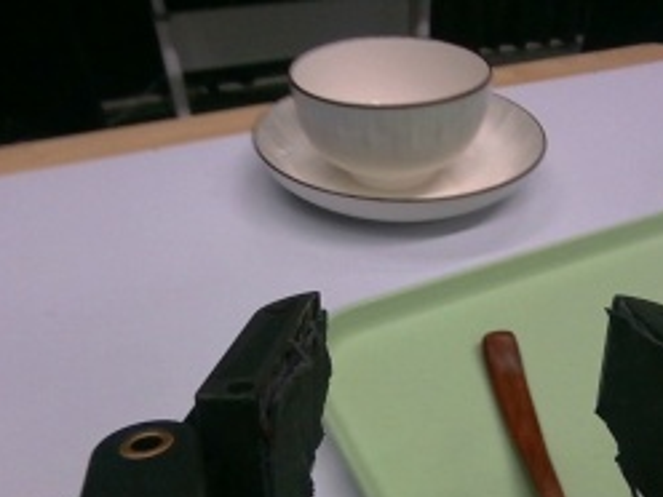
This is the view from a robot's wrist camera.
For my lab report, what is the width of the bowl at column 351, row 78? Approx. 4 in
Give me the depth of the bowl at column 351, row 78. Approx. 14 in
